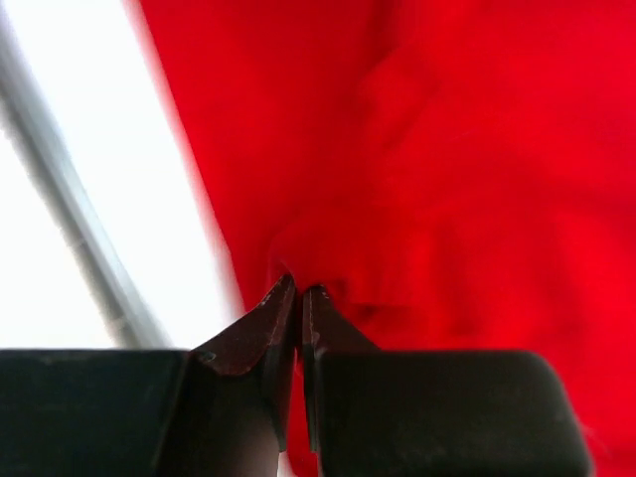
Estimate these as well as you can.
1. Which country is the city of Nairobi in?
Nairobi is in Kenya.
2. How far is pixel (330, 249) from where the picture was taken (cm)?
~15.5 cm.
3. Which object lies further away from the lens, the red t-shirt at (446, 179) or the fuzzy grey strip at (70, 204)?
The fuzzy grey strip.
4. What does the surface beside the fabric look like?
It is a white surface with a blurry grey strip running along it.
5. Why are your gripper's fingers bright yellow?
They aren't; they're black.
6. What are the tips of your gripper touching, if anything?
Apparently a fold of red fabric.
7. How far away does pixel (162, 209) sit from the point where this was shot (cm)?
~20.8 cm.
